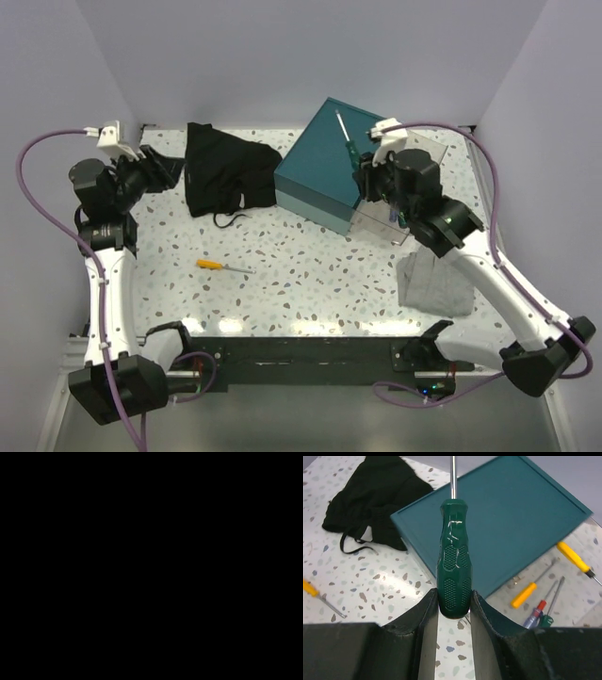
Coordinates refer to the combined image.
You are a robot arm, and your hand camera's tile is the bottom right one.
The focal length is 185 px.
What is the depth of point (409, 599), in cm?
46.0
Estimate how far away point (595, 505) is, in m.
0.522
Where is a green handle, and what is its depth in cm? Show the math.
Location: (453, 563)
Endpoints: (454, 499), (454, 619)
Size in the image = 619 - 499 = 120 px
True size ≈ 8.4 cm
Distance from the camera = focal length × true size / size in the image = 185 × 8.4 / 120 = 12.9 cm
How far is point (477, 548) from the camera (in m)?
0.333
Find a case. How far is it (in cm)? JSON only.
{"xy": [513, 516], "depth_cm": 35.7}
